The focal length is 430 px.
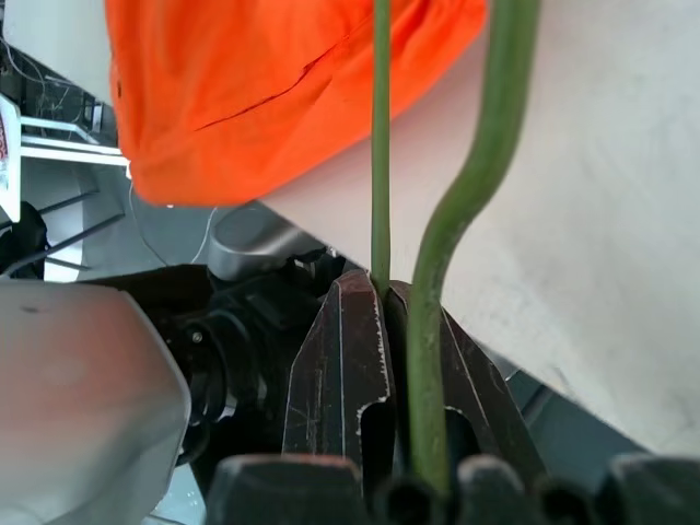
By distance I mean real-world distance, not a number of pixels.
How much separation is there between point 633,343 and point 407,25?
0.121m

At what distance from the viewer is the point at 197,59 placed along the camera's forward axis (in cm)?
24.3

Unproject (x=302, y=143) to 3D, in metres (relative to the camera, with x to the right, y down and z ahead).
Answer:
(-0.019, -0.052, 0.192)

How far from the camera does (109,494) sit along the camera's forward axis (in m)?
0.243

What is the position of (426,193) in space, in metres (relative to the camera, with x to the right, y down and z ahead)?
(0.032, -0.027, 0.169)

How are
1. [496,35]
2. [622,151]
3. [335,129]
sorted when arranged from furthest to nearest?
1. [335,129]
2. [622,151]
3. [496,35]

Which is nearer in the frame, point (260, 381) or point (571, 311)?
point (571, 311)

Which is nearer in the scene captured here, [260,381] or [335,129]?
[335,129]

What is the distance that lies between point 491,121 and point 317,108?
0.395 ft

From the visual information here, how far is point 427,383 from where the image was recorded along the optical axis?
6.2cm

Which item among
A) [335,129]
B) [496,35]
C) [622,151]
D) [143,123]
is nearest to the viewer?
[496,35]

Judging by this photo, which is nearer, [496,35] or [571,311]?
[496,35]

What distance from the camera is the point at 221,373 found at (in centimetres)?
33.8

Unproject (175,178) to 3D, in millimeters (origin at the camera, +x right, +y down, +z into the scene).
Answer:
(-110, -54, 280)

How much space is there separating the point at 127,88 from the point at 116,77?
16mm

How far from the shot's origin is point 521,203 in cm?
14.9

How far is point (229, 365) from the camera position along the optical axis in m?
0.344

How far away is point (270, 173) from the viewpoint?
0.212m

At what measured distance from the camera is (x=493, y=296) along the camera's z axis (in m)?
0.158

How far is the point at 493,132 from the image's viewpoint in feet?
0.241

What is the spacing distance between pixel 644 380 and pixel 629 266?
0.035 metres

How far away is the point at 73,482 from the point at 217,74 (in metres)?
0.231
